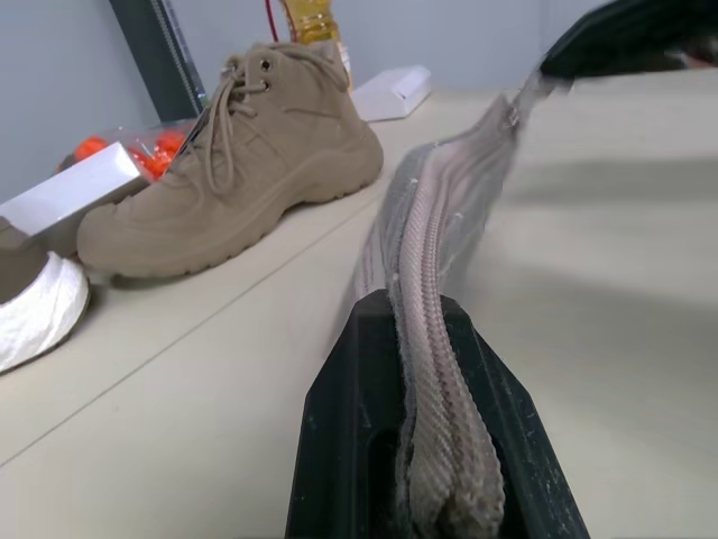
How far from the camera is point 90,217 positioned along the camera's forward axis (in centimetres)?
31.6

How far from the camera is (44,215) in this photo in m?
0.318

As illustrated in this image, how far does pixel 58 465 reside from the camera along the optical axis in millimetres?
198

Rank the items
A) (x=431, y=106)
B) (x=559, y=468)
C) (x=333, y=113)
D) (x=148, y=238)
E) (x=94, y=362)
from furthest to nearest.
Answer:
(x=431, y=106), (x=333, y=113), (x=148, y=238), (x=94, y=362), (x=559, y=468)

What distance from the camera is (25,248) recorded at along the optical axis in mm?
284

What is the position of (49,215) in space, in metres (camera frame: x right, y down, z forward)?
(-0.220, -0.041, 0.318)

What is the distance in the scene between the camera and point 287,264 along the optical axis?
0.311 meters

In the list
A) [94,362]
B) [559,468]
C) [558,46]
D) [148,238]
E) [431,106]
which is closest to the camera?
[559,468]

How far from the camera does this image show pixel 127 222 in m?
0.310

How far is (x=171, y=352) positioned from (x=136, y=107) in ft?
2.423

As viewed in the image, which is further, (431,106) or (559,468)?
(431,106)

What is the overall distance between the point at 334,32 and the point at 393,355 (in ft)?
2.303

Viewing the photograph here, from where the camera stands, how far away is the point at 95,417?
22.0cm

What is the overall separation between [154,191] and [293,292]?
137 millimetres

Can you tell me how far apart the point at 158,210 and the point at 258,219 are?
71mm

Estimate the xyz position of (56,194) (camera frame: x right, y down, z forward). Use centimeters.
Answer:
(-21.7, -5.6, 32.1)

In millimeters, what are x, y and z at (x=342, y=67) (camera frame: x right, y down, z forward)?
(-10, -170, 367)

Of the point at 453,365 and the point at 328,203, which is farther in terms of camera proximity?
the point at 328,203

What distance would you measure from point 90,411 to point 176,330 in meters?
0.063

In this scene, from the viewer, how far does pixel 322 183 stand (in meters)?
0.373

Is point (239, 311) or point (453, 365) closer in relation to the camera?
point (453, 365)

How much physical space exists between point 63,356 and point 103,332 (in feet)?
0.085

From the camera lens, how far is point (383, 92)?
1.906 feet
